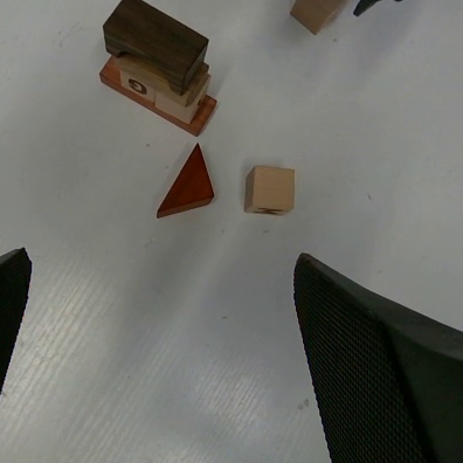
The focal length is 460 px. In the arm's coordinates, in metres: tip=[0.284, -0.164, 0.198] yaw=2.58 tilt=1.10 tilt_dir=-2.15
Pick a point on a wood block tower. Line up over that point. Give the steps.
Wood block tower: pixel (157, 68)
Where the gripper would land: (158, 286)
Error right in the picture ≈ -0.004 m
Error up in the picture ≈ 0.132 m
Picture right, in the arm's axes = (cos(yaw), sin(yaw)) = (cos(2.58), sin(2.58)) = (-0.846, 0.533)
Picture up, in the arm's axes = (-sin(yaw), cos(yaw)) = (-0.533, -0.846)
Move = error right * picture right + error up * picture up = -0.004 * (-0.846, 0.533) + 0.132 * (-0.533, -0.846) = (-0.067, -0.114) m
Target = tip + move = (0.284, -0.164) + (-0.067, -0.114) = (0.217, -0.278) m
Length of the move = sqrt((-0.067)^2 + (-0.114)^2) = 0.132 m
Lined up to begin with (within 0.02 m)? 0.132 >= 0.02, so no
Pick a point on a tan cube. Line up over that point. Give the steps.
Tan cube: pixel (270, 186)
Where the gripper would land: (158, 286)
Error right in the picture ≈ 0.078 m
Error up in the picture ≈ 0.070 m
Picture right, in the arm's axes = (cos(yaw), sin(yaw)) = (cos(2.58), sin(2.58)) = (-0.846, 0.533)
Picture up, in the arm's axes = (-sin(yaw), cos(yaw)) = (-0.533, -0.846)
Move = error right * picture right + error up * picture up = 0.078 * (-0.846, 0.533) + 0.070 * (-0.533, -0.846) = (-0.103, -0.018) m
Target = tip + move = (0.284, -0.164) + (-0.103, -0.018) = (0.181, -0.182) m
Length of the move = sqrt((-0.103)^2 + (-0.018)^2) = 0.105 m
Lined up to begin with (within 0.02 m)? 0.105 >= 0.02, so no
